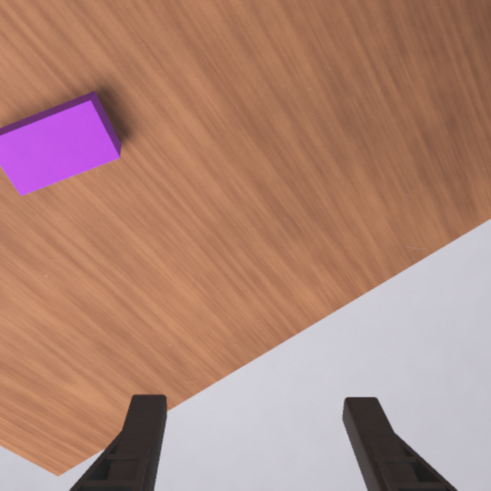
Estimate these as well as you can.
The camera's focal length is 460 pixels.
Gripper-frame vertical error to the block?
That's 2.5 inches up, gripper frame.
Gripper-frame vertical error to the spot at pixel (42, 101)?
That's 3.1 inches up, gripper frame.
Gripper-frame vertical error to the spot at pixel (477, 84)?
That's 3.3 inches up, gripper frame.
